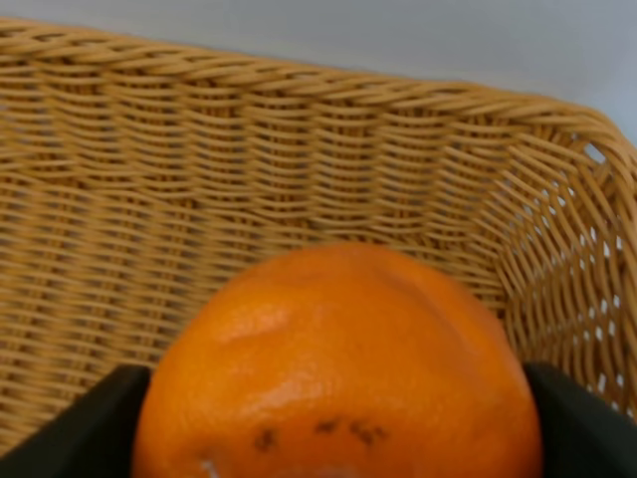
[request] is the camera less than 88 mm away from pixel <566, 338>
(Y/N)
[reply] N
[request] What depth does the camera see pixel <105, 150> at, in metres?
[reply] approx. 0.234 m
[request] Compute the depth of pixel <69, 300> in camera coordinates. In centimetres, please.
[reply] approx. 22.8 cm
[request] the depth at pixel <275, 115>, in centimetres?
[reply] approx. 21.0 cm
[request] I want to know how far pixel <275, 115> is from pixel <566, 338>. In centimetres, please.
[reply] approx. 12.3 cm
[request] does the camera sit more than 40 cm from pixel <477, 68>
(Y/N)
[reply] N
